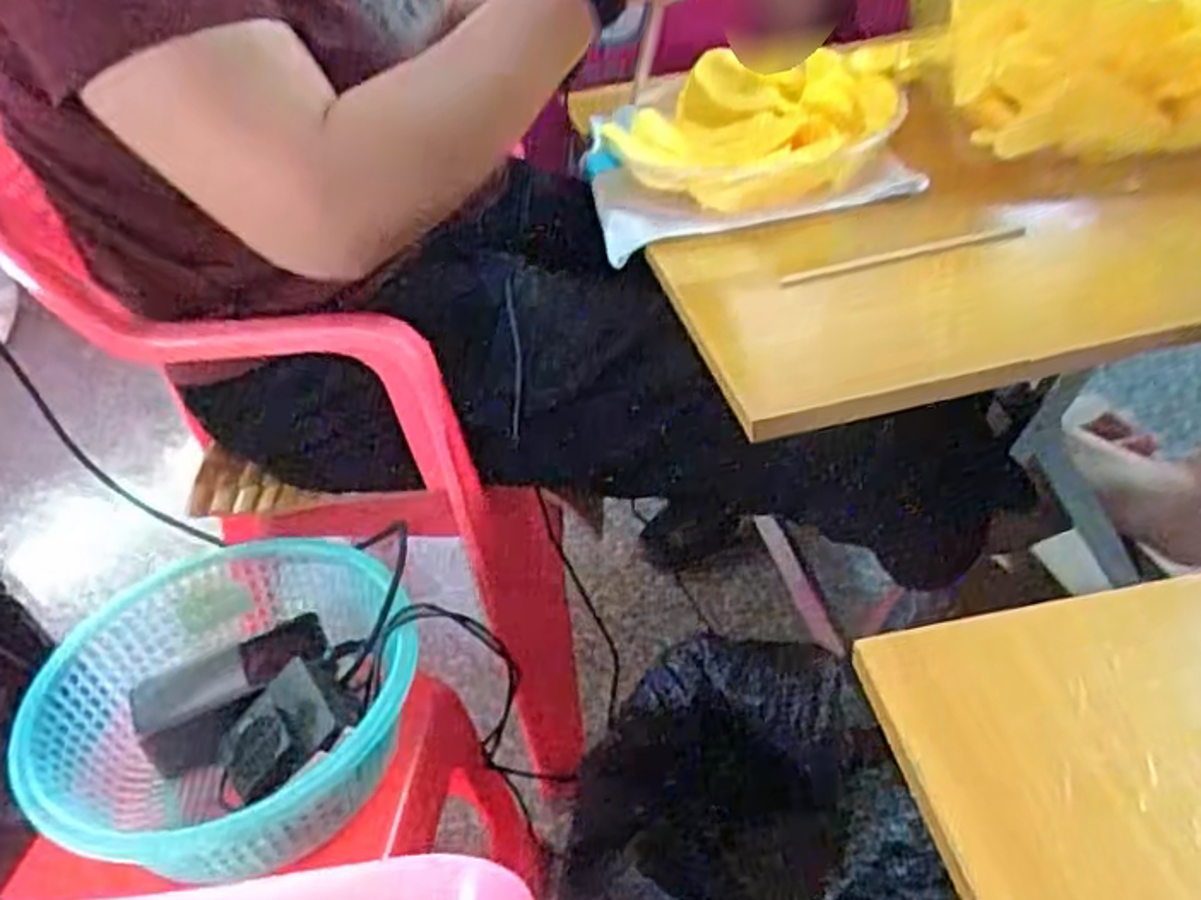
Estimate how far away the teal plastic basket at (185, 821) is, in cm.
63.3
